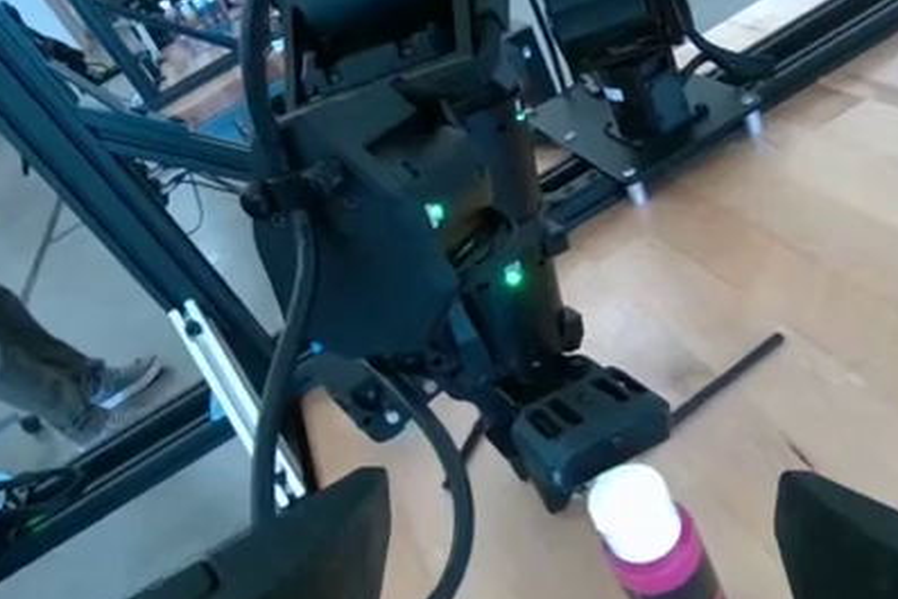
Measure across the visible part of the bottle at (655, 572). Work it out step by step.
Physical size ≈ 3.0 cm
Endpoints: (625, 586), (704, 552)
Size in pixels = √((704 − 625)² + (586 − 552)²) = 86 px
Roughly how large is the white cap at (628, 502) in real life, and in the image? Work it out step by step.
Physical size ≈ 3.2 cm
Endpoints: (613, 471), (657, 558)
Size in pixels = √((657 − 613)² + (558 − 471)²) = 97 px
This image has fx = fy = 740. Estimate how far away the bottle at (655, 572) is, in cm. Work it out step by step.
Distance from the camera = focal length × physical size / size in pixels = 740 × 3.0 / 86 = 25.8 cm
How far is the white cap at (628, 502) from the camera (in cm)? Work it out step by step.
Distance from the camera = focal length × physical size / size in pixels = 740 × 3.2 / 97 = 24.4 cm
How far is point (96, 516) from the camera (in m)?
0.546
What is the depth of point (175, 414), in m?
0.568
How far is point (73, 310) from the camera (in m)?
2.783
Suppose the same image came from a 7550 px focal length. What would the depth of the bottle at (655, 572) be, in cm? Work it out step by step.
Distance from the camera = focal length × physical size / size in pixels = 7550 × 3.0 / 86 = 263.4 cm
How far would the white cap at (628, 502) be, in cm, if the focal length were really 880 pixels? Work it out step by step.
Distance from the camera = focal length × physical size / size in pixels = 880 × 3.2 / 97 = 29.0 cm
